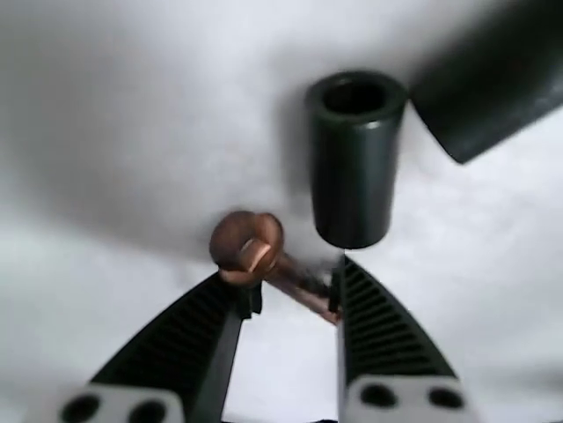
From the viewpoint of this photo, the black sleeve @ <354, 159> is 7cm away.
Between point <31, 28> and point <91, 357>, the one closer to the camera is point <31, 28>.
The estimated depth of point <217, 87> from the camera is 8cm.
